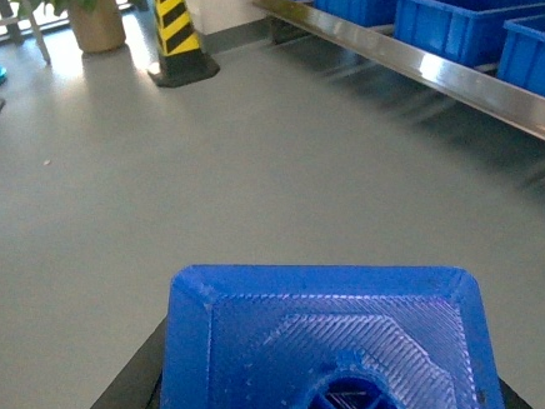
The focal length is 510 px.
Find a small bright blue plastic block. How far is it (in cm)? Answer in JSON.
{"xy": [336, 380], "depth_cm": 6.3}
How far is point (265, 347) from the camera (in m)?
0.066
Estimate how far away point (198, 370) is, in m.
0.068
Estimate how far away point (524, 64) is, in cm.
139.5
